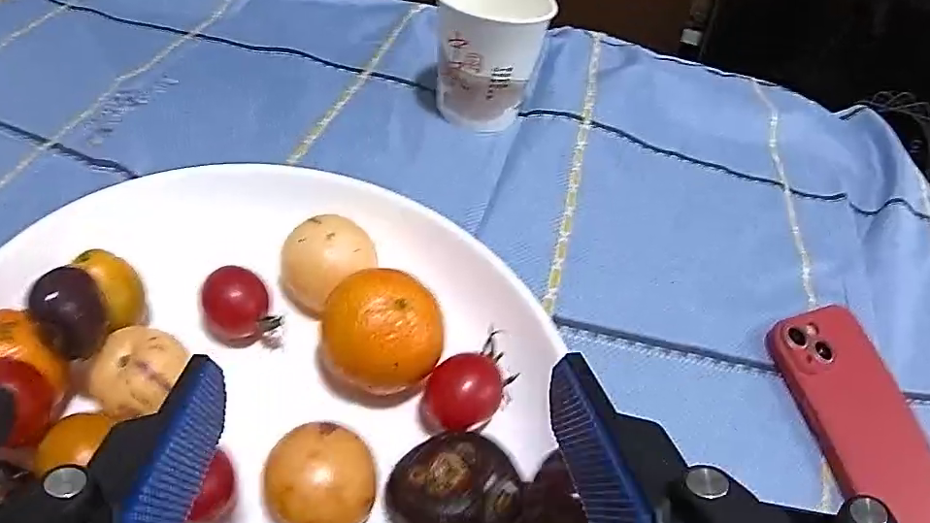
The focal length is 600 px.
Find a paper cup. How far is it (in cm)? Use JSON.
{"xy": [492, 49], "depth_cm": 32.6}
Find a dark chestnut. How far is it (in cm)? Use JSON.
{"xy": [453, 490], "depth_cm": 17.4}
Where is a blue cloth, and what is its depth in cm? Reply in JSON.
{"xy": [678, 229], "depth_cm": 31.5}
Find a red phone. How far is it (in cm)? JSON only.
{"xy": [857, 413], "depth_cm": 21.4}
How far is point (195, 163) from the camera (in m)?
0.33
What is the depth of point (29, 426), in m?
0.16
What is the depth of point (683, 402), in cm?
23.4
